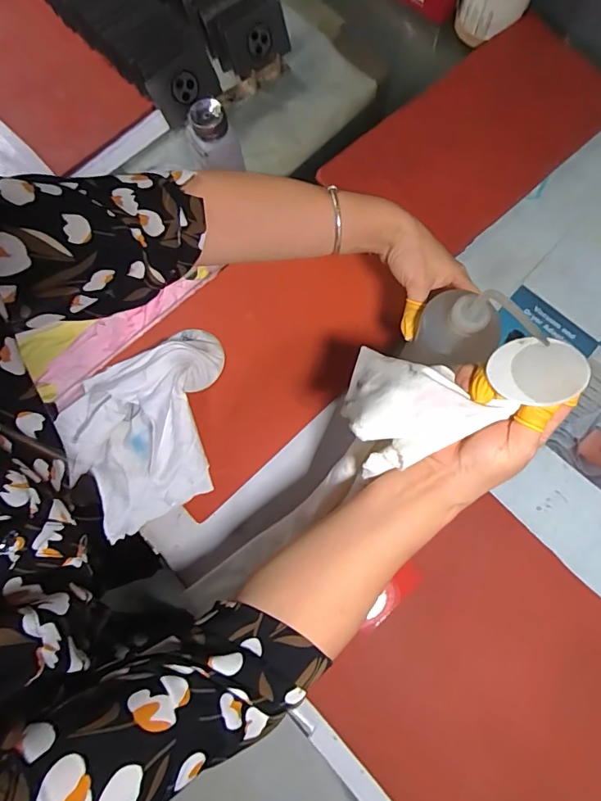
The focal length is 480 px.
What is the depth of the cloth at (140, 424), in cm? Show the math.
Edges: (65, 452), (224, 362)
True span ≈ 19.5 cm
Span in the image = √((224 − 65)² + (452 − 362)²) = 183 px
Distance = focal length × true span / span in the image = 480 × 19.5 / 183 = 51.1 cm
